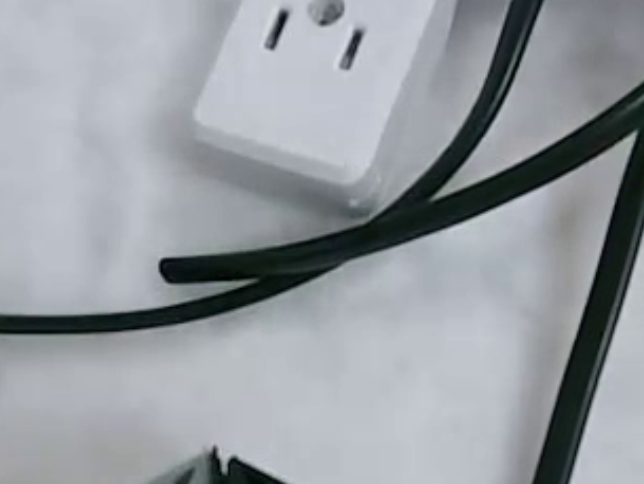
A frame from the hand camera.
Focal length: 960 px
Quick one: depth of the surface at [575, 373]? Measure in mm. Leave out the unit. 123
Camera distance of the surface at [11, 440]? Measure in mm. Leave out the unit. 136
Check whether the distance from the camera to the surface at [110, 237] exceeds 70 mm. Yes.
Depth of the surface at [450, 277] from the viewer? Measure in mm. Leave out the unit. 134
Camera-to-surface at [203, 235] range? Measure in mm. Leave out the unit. 140
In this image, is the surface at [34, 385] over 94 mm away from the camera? Yes.
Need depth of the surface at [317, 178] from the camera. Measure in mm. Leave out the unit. 124
